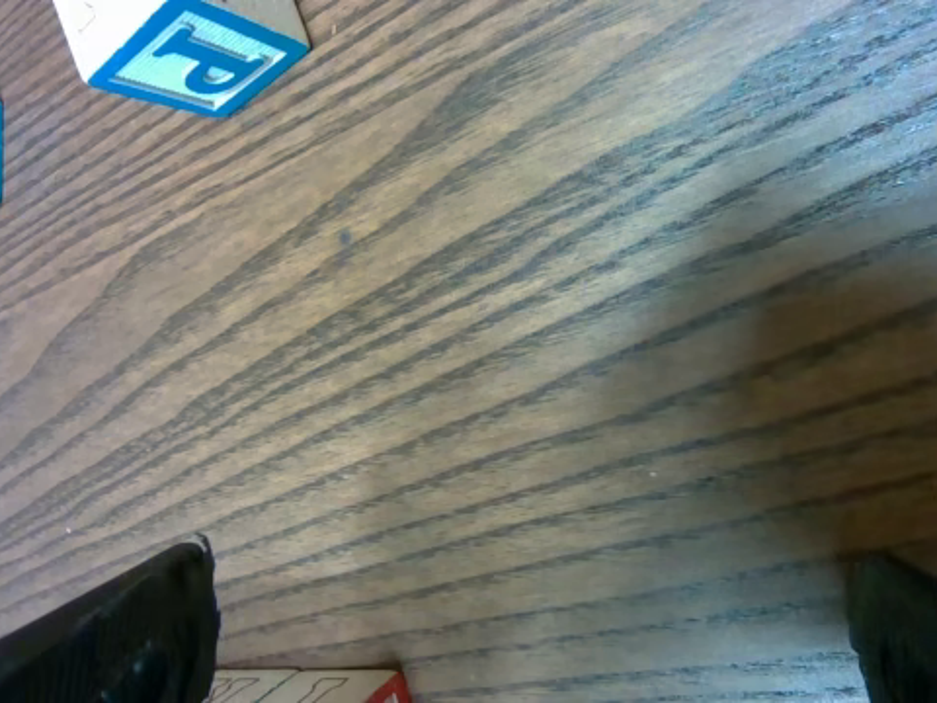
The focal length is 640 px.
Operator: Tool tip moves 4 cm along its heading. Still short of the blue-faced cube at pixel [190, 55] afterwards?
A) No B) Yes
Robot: B
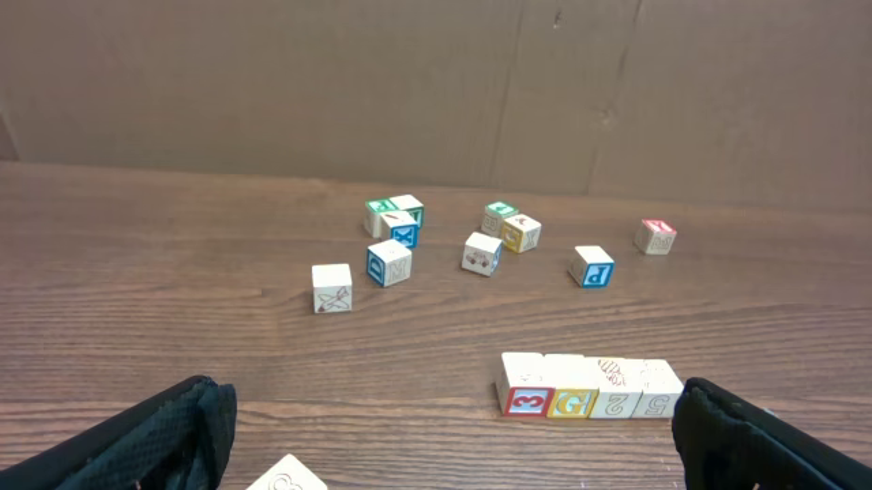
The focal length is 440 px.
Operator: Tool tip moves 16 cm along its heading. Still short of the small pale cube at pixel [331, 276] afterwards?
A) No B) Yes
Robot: B
